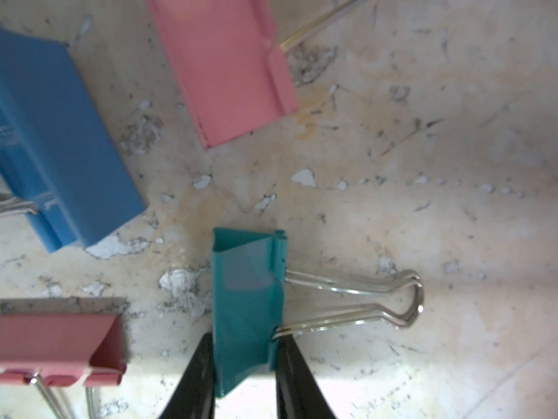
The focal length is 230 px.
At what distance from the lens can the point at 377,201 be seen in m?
0.079

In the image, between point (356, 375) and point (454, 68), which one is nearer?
point (454, 68)

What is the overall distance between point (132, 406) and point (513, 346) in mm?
151

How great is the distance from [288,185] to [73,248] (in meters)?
0.076

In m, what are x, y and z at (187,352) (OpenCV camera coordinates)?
(-0.036, 0.051, 0.086)

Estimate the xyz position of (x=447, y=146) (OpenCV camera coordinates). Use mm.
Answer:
(50, -18, 77)

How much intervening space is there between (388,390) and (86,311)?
0.396 feet

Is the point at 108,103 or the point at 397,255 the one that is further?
the point at 397,255

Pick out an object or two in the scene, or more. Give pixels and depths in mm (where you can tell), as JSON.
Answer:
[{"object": "tabletop", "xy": [433, 145], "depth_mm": 76}, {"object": "table", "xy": [433, 181], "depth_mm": 79}, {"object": "teal binder clip", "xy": [245, 311]}, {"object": "blue clip", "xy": [46, 134]}]

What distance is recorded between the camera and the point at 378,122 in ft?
0.239

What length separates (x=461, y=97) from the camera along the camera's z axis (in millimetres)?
73

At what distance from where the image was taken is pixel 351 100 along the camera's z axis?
70 mm

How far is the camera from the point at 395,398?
100 millimetres

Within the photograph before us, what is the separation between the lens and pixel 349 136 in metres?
0.073

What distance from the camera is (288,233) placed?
7.8 cm

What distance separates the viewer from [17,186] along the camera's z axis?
5.6 cm

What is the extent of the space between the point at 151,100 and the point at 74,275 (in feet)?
0.210
